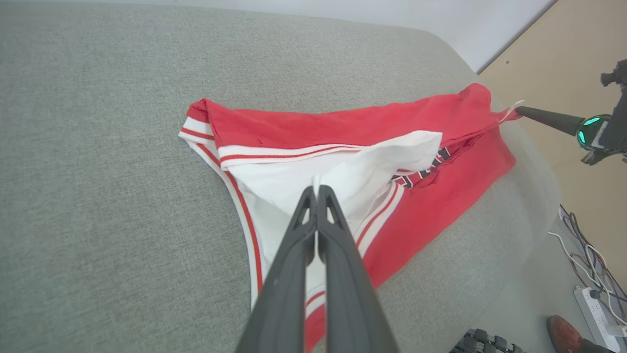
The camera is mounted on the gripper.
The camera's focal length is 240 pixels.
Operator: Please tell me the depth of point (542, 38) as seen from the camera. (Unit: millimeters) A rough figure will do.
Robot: approximately 872 mm
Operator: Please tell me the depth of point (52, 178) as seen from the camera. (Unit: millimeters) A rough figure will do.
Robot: approximately 148 mm
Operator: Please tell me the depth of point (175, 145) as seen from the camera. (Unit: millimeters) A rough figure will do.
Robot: approximately 186 mm
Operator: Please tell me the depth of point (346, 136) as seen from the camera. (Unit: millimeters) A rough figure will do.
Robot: approximately 247 mm
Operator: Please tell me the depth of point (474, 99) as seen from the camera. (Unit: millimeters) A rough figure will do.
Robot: approximately 358 mm
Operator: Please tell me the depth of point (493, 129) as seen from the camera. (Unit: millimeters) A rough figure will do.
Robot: approximately 373 mm
